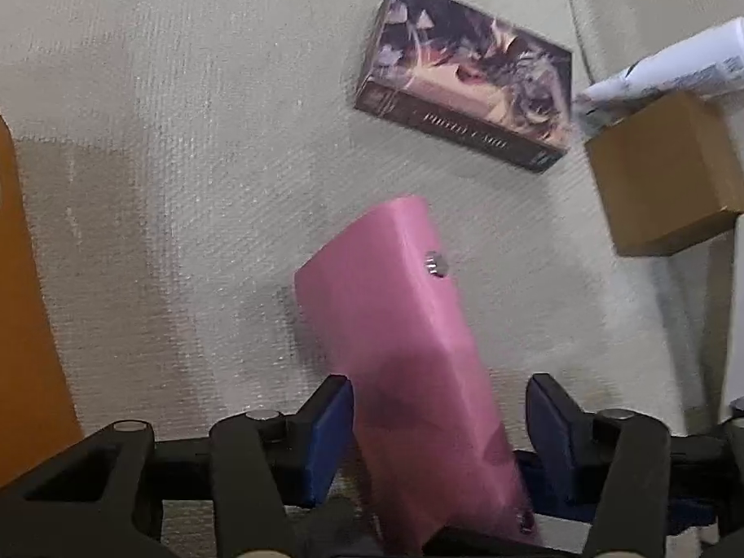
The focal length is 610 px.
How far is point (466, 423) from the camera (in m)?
0.135
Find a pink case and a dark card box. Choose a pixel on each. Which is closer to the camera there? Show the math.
Pink case: pixel (388, 320), depth ≈ 14.7 cm
Dark card box: pixel (446, 70), depth ≈ 23.1 cm
Comparison: 14.7 < 23.1
Closer to the camera: pink case
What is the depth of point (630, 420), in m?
0.104
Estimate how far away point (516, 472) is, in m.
0.136
